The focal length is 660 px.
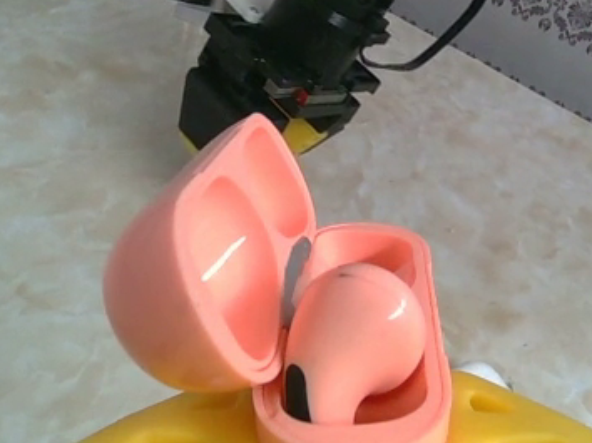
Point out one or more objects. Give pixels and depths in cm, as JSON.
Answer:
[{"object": "open pink case", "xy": [323, 432], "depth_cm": 6.7}]

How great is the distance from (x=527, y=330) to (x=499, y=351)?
0.107 ft

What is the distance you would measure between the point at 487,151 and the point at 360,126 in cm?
11.7

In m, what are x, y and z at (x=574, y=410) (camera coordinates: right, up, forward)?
(0.162, -0.110, 0.379)

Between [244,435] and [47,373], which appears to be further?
[47,373]

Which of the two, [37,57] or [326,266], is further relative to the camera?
[37,57]

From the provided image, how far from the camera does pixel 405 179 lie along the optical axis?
498mm

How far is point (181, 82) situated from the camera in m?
0.513

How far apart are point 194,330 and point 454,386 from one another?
3.6cm

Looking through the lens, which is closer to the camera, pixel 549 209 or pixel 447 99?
pixel 549 209

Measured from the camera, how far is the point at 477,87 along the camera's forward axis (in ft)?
2.107

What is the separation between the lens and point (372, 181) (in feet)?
1.591

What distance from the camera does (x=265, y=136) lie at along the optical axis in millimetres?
105

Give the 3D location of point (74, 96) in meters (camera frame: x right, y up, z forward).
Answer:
(-0.155, 0.088, 0.468)

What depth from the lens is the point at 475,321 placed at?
16.14 inches

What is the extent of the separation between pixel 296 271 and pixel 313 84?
272 millimetres

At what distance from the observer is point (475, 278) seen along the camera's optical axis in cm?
43.9

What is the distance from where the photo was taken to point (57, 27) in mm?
523
